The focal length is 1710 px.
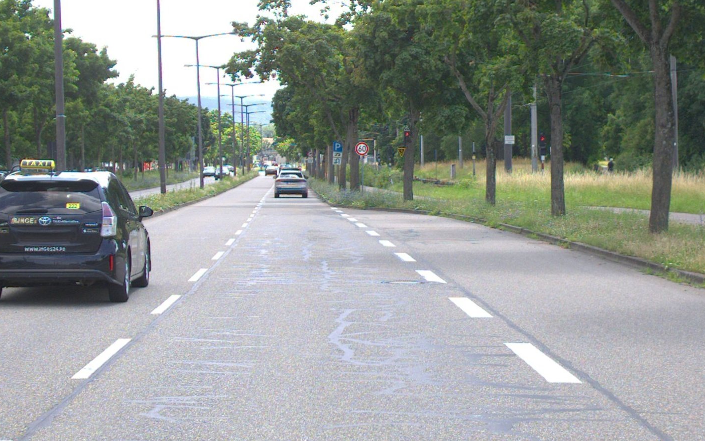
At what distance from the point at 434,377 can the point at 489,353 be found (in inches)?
78.4

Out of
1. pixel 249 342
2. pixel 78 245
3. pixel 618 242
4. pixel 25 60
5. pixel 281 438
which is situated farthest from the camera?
pixel 25 60

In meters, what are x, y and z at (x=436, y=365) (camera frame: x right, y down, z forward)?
(0.68, 1.17, 13.93)

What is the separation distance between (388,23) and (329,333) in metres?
50.8

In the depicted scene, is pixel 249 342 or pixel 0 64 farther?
pixel 0 64

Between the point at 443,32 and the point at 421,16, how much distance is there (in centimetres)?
128

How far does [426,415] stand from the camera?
10950 millimetres

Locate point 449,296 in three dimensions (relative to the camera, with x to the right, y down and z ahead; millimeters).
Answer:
(1232, 958, 21666)

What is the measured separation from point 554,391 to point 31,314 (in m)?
7.89

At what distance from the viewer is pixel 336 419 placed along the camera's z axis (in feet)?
35.2

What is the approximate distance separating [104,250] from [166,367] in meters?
5.57

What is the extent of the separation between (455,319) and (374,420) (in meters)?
7.53

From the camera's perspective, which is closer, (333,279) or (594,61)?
(333,279)

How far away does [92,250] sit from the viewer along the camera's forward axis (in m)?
18.8

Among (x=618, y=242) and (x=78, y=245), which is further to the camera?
(x=618, y=242)

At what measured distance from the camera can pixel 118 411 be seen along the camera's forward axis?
11.1 meters

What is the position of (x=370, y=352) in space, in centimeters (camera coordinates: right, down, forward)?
(16, 113, 1485)

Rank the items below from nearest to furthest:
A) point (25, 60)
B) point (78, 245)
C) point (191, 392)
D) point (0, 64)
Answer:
point (191, 392), point (78, 245), point (0, 64), point (25, 60)

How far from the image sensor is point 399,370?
13.5 metres

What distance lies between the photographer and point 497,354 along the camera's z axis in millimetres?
14766

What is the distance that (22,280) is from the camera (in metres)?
18.8

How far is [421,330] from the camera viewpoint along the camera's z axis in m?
16.9

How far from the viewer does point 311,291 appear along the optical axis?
22.4 metres
